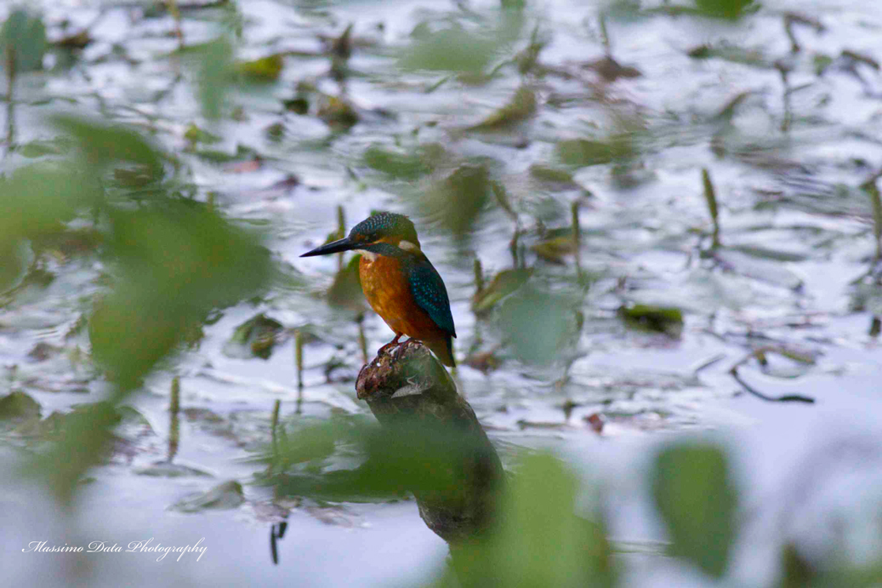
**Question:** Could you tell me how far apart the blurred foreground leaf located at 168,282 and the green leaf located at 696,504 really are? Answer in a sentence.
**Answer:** I'd say 26.8 cm.

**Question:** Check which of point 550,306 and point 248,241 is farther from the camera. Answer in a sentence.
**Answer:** I'd go with point 550,306.

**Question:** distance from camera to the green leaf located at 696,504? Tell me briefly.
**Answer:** 75.1 cm or so.

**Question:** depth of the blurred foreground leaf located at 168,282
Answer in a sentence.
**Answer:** It's 72.3 cm away.

